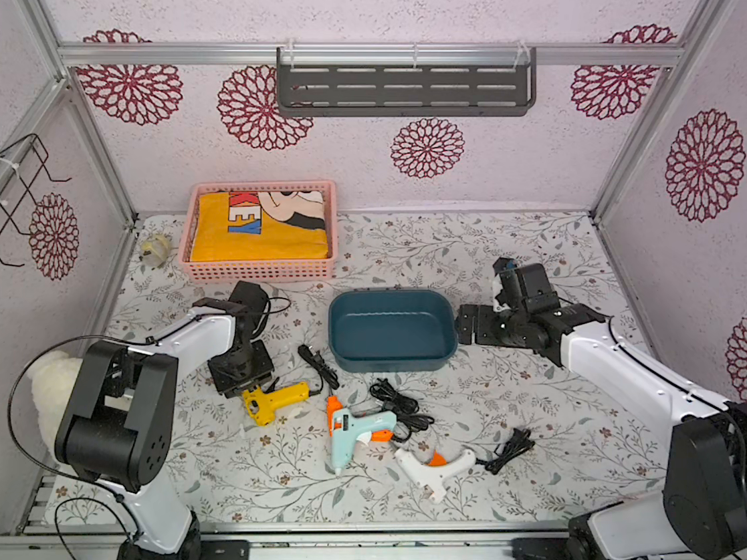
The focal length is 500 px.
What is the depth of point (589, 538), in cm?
66.2
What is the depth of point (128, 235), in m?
1.26
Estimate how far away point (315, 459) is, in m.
0.86
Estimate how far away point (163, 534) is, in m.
0.61
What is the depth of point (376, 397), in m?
0.92
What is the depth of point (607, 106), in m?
1.08
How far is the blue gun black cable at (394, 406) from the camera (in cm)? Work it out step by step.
Opposite edges: (373, 381), (415, 431)
True span ≈ 11.6 cm
Apparent span = √((415 − 373)² + (431 − 381)²) = 65 px
Distance = focal length × true span / apparent span = 500 × 11.6 / 65 = 89.2 cm
